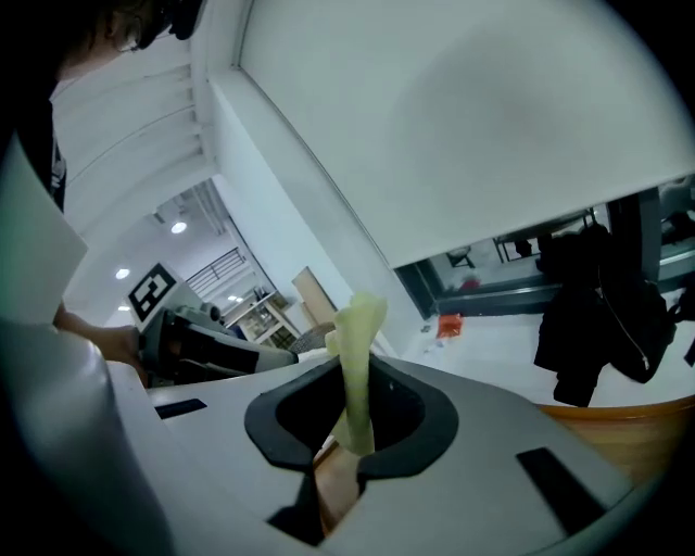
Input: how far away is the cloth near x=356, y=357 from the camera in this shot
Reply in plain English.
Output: I'd estimate 3.5 inches.
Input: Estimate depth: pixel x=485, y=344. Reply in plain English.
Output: It's about 18.7 inches away.
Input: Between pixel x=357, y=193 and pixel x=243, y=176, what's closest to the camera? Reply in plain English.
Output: Pretty sure it's pixel x=357, y=193.
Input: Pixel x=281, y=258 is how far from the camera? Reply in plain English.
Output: Roughly 50.1 inches.
